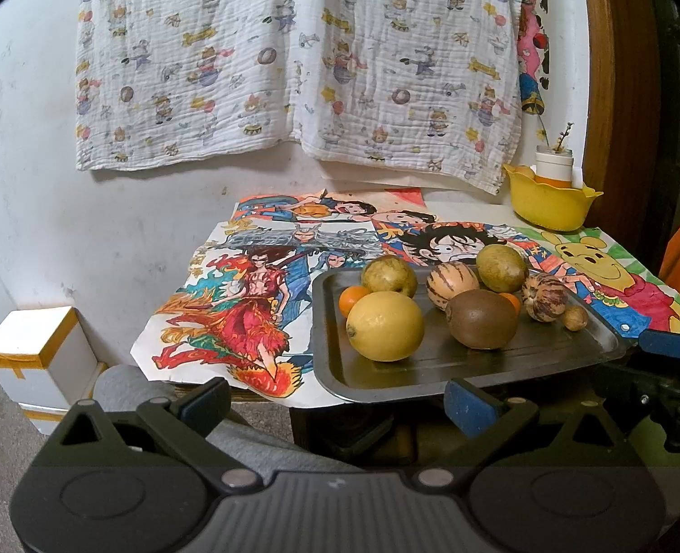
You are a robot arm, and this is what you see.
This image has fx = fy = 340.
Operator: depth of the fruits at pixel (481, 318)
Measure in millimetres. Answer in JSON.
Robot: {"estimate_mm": 251}
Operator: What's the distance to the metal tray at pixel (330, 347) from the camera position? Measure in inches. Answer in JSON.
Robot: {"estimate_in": 10.2}
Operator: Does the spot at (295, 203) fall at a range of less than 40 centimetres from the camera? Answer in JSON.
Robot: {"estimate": false}
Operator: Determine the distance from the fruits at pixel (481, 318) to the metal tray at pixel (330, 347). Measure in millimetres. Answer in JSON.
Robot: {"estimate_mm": 124}
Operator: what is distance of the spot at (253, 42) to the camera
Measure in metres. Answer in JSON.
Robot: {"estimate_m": 0.499}
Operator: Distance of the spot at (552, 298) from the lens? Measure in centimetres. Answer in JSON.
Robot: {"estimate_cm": 28.0}
